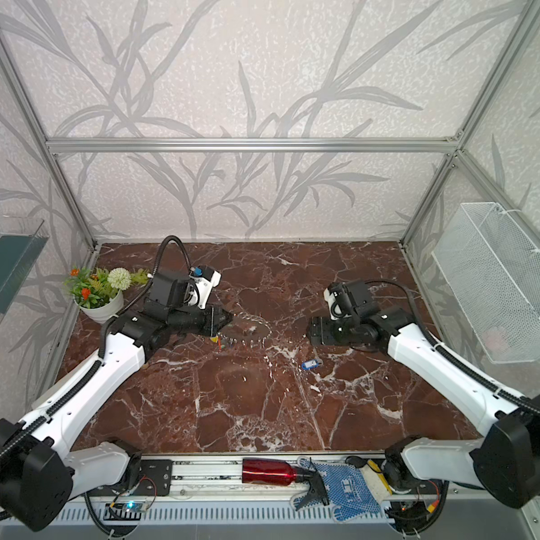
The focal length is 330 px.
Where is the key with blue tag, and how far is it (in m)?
(313, 363), 0.926 m
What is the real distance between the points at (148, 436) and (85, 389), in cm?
42.7
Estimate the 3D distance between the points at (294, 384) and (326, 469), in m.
0.206
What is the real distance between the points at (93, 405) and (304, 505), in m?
0.531
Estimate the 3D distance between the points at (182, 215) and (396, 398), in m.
0.883
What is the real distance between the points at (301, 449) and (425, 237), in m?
0.852
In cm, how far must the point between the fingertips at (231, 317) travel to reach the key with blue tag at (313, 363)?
31.4
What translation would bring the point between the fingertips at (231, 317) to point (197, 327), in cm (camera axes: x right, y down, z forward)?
-7.0, 0.7, -9.5
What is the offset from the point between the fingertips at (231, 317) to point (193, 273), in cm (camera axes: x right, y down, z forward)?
-8.0, -10.3, -7.3
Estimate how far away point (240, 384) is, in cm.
89.9
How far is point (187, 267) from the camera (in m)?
0.701
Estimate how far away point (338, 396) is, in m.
0.876
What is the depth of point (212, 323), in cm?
66.8
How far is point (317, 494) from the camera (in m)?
0.711
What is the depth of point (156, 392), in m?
0.882
